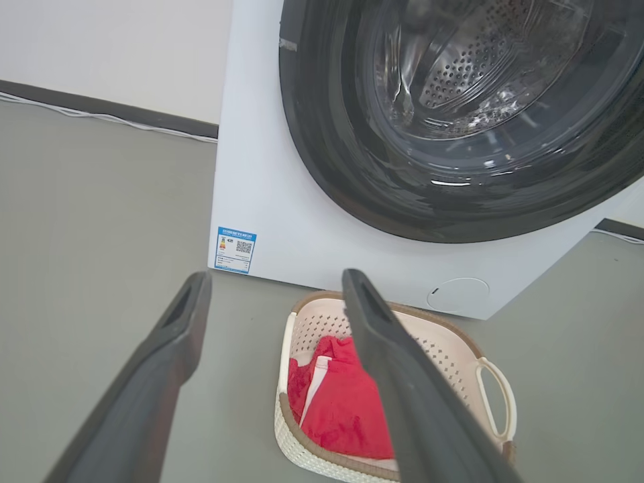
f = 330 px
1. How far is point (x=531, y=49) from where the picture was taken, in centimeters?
Point (x=531, y=49) is at a depth of 39.2 cm.
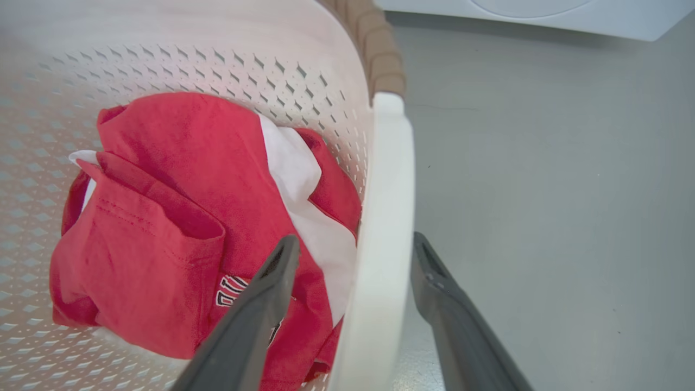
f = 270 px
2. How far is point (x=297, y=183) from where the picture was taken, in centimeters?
Point (x=297, y=183) is at a depth of 16.3 cm.
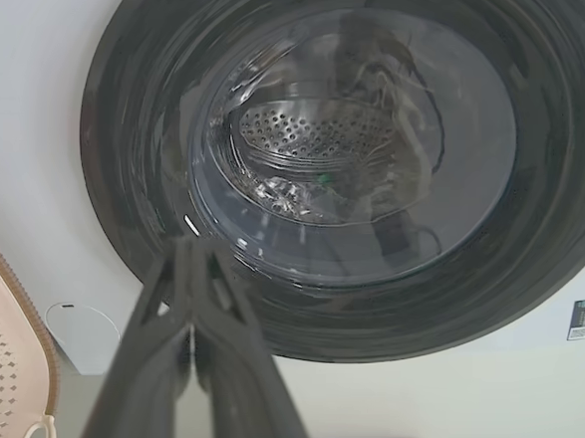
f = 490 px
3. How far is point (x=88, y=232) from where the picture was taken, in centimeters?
Point (x=88, y=232) is at a depth of 52.6 cm.
